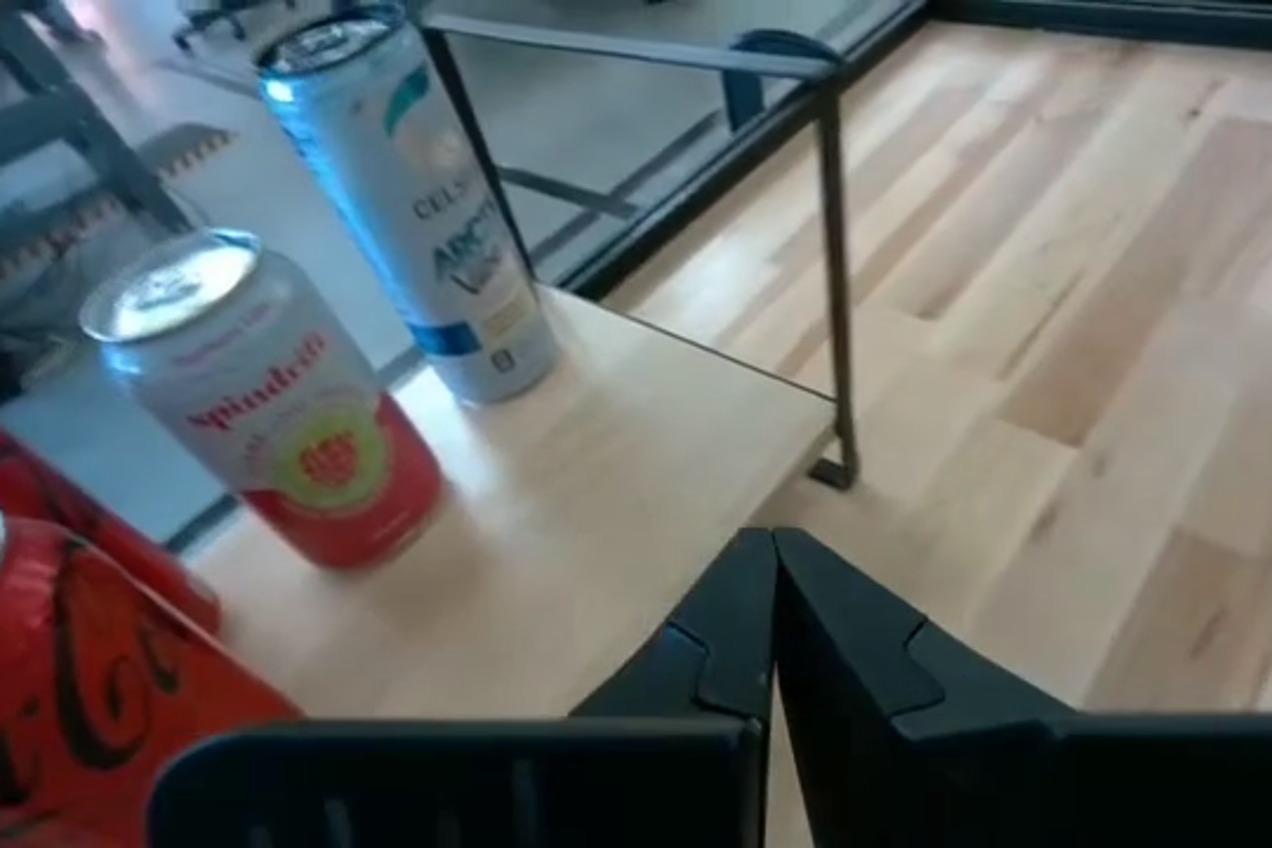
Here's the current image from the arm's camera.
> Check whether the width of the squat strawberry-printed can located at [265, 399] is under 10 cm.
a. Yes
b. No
a
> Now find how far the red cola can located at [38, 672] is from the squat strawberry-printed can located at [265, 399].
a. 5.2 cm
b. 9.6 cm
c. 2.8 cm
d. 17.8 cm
b
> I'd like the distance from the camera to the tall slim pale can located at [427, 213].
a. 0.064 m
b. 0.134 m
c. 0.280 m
c
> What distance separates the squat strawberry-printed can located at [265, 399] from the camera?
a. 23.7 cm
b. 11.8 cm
a
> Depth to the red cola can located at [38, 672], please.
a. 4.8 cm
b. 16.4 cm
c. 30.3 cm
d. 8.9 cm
b
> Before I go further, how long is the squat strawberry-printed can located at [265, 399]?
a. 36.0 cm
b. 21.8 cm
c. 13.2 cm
c
